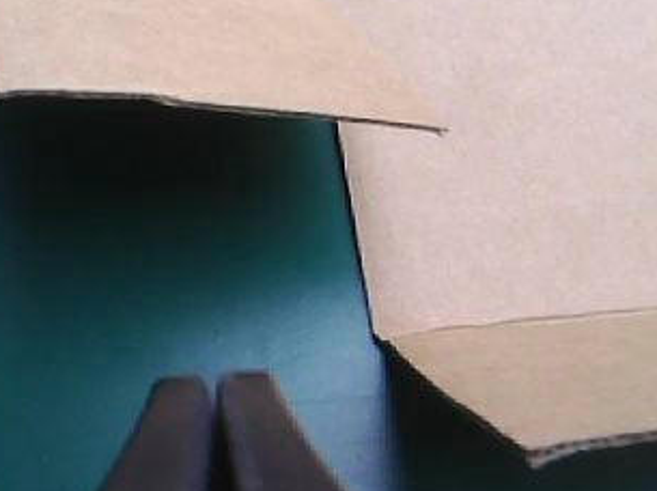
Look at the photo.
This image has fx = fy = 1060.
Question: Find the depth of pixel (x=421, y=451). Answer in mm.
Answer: 248

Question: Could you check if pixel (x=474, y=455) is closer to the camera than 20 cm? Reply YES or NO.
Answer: NO

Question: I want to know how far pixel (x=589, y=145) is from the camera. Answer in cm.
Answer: 28.1

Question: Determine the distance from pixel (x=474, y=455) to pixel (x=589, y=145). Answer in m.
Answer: 0.087

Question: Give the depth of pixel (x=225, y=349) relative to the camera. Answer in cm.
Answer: 25.2

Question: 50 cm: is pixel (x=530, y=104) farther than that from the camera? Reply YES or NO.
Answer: NO

